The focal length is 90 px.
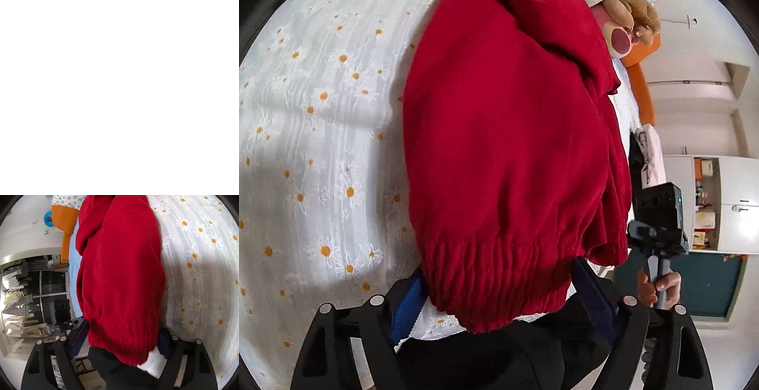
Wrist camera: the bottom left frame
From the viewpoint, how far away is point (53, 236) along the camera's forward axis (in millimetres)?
1013

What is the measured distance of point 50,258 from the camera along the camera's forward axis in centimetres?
155.6

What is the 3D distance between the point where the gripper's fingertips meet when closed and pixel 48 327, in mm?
2566

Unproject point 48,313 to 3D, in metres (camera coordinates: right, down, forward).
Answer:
(-2.105, 0.542, 2.106)

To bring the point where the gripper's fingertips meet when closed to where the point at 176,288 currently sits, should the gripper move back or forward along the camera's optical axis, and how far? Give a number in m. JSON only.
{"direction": "back", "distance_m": 0.052}

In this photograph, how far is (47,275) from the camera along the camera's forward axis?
2.170 m

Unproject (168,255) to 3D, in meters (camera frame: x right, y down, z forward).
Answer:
(0.049, -0.040, 0.078)

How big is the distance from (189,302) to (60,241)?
1.706 metres

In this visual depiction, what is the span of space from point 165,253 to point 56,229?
1735 millimetres

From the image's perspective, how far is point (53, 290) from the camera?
2285mm

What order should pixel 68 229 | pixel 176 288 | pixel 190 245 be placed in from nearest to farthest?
pixel 190 245
pixel 176 288
pixel 68 229

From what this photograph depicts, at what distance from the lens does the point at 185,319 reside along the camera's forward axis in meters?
0.072

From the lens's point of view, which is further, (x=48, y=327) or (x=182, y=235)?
(x=48, y=327)

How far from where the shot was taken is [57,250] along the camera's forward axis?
117.3 cm

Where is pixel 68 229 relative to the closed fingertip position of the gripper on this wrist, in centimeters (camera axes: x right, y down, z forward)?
(-64.7, -85.9, 68.3)

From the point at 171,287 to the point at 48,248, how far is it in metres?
1.700

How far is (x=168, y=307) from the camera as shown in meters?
0.088

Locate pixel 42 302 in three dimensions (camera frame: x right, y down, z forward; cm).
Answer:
(-229.5, 22.3, 201.9)

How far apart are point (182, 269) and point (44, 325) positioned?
2673 millimetres

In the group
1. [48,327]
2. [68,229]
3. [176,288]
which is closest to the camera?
[176,288]

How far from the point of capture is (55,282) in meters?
2.328

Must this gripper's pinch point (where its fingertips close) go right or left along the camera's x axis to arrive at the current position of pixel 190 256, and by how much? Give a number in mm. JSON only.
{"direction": "right", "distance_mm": 61}

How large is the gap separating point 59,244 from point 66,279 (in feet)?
5.032

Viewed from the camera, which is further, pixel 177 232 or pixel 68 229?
pixel 68 229

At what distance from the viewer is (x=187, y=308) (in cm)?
6.9

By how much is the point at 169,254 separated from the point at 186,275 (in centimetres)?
2.7

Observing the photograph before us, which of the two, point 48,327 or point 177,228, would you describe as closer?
point 177,228
